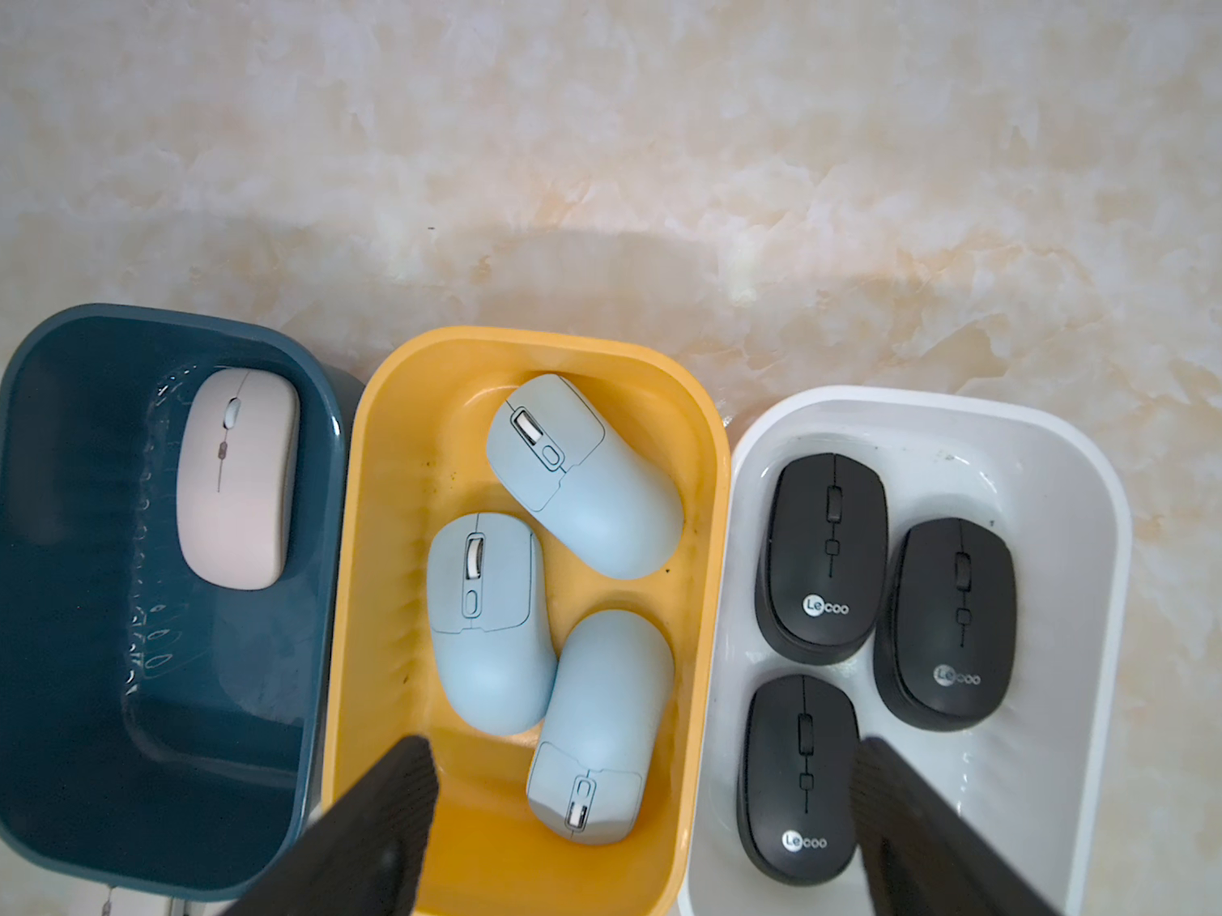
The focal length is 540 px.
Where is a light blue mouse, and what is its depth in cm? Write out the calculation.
Position in the image: (495, 659)
Edges: (432, 632), (547, 616)
Size in the image = √((547 - 432)² + (632 - 616)²) = 116 px
Physical size ≈ 5.5 cm
Depth = focal length · physical size / size in the image = 540 · 5.5 / 116 = 25.6 cm
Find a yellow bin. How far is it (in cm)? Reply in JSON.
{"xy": [527, 888], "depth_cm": 25.5}
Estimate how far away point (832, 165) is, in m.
0.28
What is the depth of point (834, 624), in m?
0.25
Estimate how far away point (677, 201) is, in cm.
28.8
